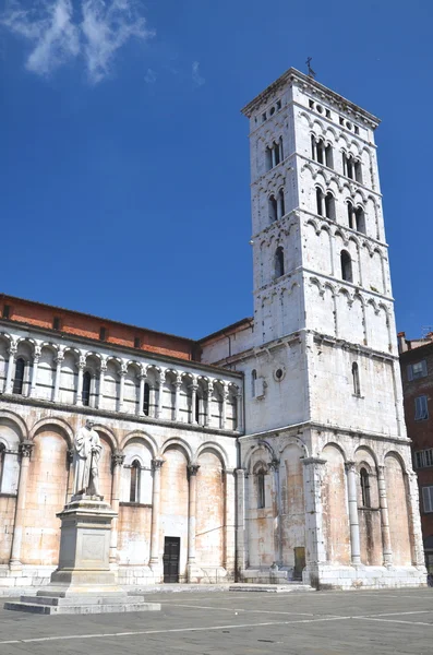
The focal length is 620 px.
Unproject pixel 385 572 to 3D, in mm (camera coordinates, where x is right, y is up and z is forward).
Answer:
(8788, -12729, 32406)

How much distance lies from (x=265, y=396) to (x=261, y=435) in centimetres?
231

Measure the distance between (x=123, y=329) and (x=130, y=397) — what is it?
6.88 meters

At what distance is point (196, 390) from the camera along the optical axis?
35906mm

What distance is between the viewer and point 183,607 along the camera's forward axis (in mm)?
18094

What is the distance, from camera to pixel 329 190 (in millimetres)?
40781

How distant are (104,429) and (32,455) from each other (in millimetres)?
3838

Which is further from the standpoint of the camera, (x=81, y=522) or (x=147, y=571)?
(x=147, y=571)

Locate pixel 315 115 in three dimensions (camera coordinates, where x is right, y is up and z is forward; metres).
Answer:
(6.73, 14.38, 42.25)

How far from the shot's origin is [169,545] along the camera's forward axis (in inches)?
1267

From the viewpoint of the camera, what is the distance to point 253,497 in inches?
1368

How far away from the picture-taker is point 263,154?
142ft

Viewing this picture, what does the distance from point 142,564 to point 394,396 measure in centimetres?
1764

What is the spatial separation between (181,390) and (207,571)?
9.72 meters

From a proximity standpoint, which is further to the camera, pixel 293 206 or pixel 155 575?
pixel 293 206

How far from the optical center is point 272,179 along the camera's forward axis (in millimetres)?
41531

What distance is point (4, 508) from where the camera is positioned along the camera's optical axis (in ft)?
89.7

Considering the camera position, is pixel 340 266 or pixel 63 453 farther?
pixel 340 266

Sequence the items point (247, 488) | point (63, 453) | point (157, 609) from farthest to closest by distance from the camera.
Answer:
point (247, 488)
point (63, 453)
point (157, 609)

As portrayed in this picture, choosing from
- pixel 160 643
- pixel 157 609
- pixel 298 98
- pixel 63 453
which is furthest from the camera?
pixel 298 98

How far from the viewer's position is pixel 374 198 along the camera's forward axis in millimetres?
43344

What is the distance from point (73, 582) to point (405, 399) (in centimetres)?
3216

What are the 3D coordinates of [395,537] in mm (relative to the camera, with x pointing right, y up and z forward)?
(9810, -11515, 34188)
